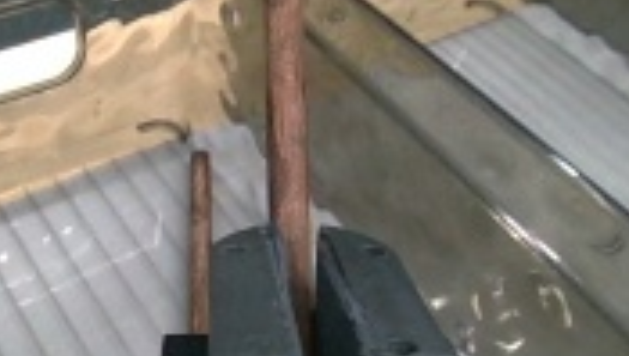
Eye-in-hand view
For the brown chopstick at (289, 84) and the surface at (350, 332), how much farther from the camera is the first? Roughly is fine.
3 centimeters.
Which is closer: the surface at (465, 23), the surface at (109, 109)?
The surface at (109, 109).
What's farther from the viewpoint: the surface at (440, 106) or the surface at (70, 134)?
The surface at (70, 134).
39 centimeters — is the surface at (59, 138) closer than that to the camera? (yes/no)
Yes.
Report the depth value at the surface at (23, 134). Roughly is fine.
24 centimeters.
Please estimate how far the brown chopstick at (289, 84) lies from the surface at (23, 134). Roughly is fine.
15 centimeters.
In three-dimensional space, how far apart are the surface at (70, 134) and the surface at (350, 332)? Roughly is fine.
19 centimeters.
